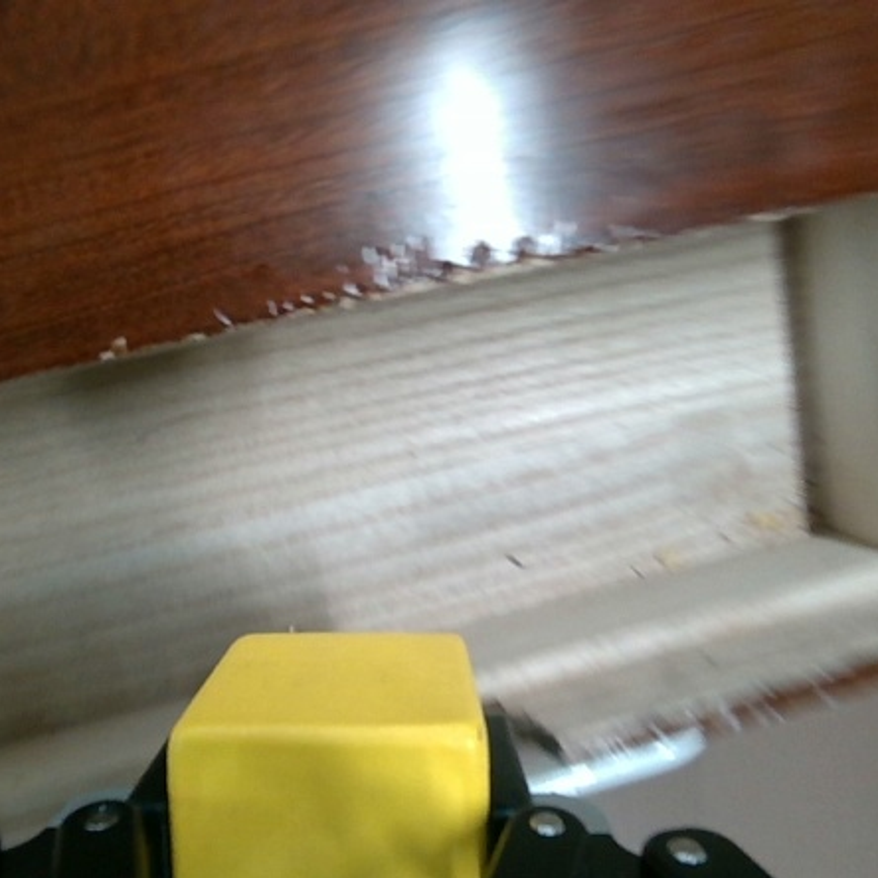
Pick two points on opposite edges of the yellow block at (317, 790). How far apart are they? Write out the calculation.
Actual size ≈ 4.9 cm
Endpoints: (169, 790), (487, 790)
Size in pixels = 487 - 169 = 318 px
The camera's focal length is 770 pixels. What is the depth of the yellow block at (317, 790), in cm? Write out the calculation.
Distance from the camera = focal length * actual size / size in pixels = 770 * 4.9 / 318 = 11.9 cm
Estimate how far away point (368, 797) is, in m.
0.117
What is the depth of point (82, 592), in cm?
24.0
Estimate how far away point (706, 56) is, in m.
0.159
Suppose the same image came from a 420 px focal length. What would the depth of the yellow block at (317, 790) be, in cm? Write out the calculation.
Distance from the camera = focal length * actual size / size in pixels = 420 * 4.9 / 318 = 6.5 cm
